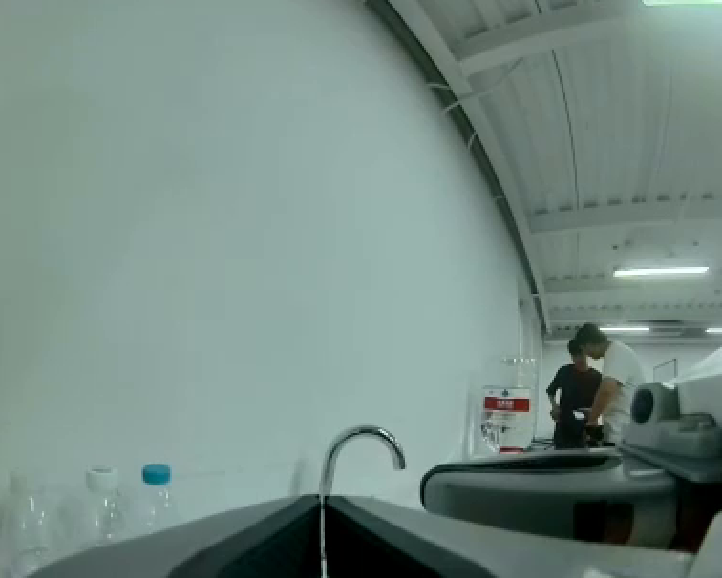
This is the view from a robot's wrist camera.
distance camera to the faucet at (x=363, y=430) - 47.7 centimeters.
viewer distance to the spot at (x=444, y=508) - 10.3 centimeters.
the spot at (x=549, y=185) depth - 250.5 centimeters.
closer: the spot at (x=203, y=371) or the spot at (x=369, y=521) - The spot at (x=369, y=521).
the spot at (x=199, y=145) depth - 42.7 centimeters.
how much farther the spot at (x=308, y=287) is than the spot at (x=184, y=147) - 16.7 centimeters.
